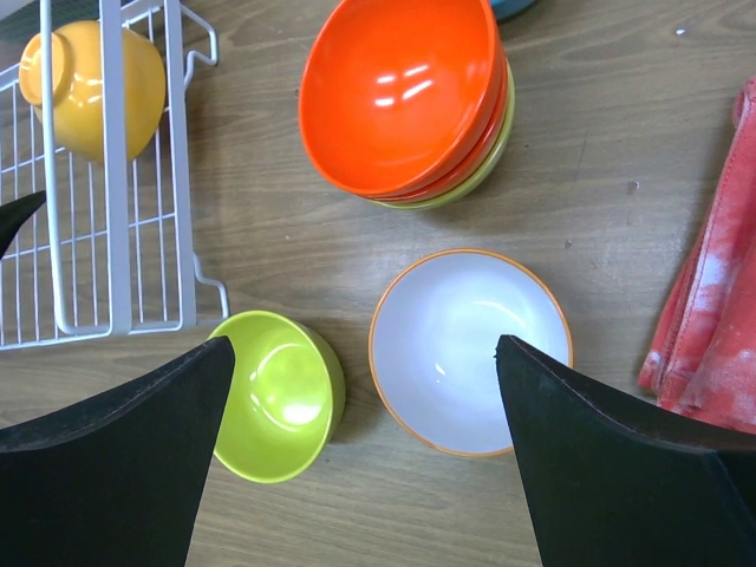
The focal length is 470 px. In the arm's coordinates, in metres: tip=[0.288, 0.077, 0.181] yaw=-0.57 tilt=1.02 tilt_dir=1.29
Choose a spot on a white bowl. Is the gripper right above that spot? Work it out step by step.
White bowl: pixel (470, 349)
Spot straight below the gripper: (475, 335)
Offset right in the picture: about -0.003 m
Offset up in the picture: about -0.009 m
Picture right, in the arm's axes = (cos(yaw), sin(yaw)) = (cos(-0.57), sin(-0.57)) = (0.842, -0.540)
Picture up, in the arm's axes = (-sin(yaw), cos(yaw)) = (0.540, 0.842)
Move = offset right * picture right + offset up * picture up = -0.003 * (0.842, -0.540) + (-0.009) * (0.540, 0.842) = (-0.007, -0.006) m
New position = tip + move = (0.288, 0.077) + (-0.007, -0.006) = (0.281, 0.071) m
Distance to move = sqrt((-0.007)^2 + (-0.006)^2) = 0.009 m
Lined up (within 0.02 m)? 0.009 < 0.02, so yes
